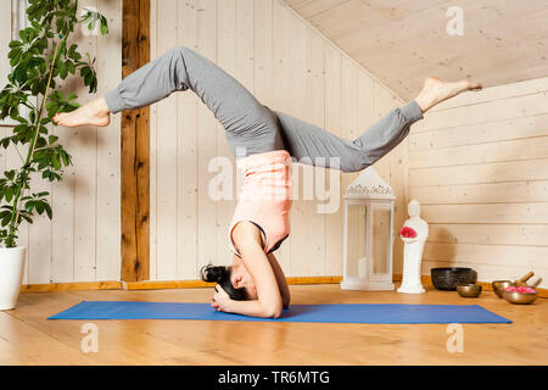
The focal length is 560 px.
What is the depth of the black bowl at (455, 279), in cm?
371.5
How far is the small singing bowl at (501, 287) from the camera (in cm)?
333.2
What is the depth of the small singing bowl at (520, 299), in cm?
308.8
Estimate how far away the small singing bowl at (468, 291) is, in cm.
337.7
